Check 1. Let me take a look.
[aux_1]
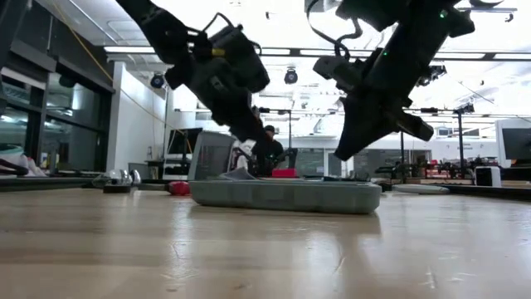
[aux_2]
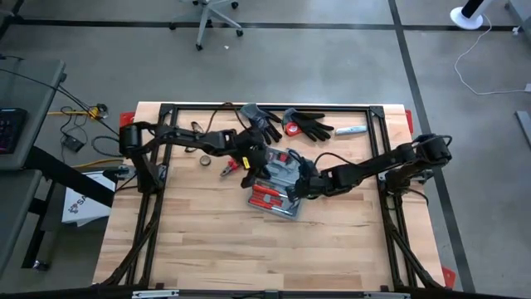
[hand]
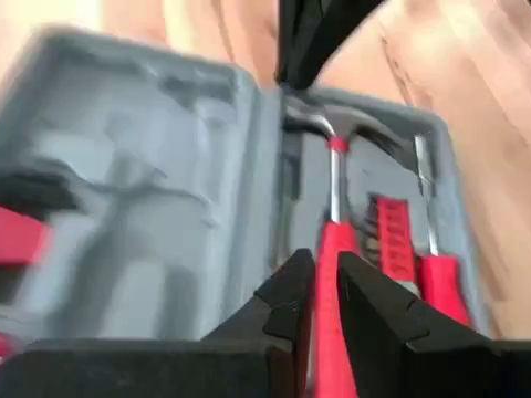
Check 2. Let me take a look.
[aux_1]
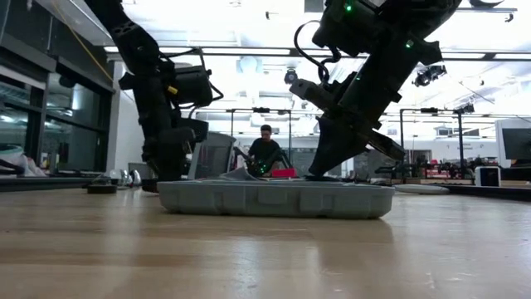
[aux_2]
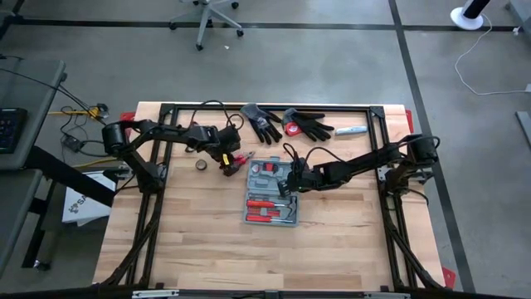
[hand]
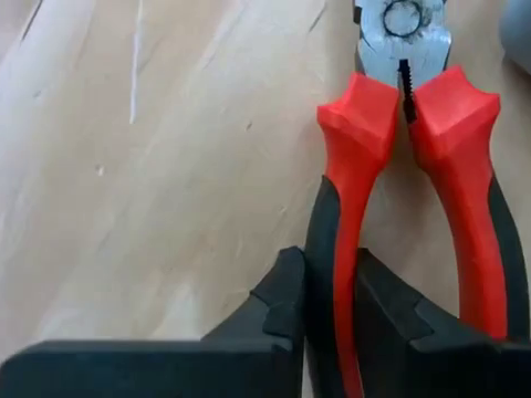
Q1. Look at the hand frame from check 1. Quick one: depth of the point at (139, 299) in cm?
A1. Roughly 16.0 cm.

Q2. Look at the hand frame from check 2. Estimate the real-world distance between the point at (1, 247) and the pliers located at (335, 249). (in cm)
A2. approx 8.6 cm

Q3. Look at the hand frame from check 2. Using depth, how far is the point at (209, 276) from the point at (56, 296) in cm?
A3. They're about 4.1 cm apart.

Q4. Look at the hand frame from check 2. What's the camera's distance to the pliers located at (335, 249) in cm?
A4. I'd say 8.6 cm.

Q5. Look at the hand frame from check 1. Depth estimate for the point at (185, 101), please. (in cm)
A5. It's roughly 22.3 cm from the lens.

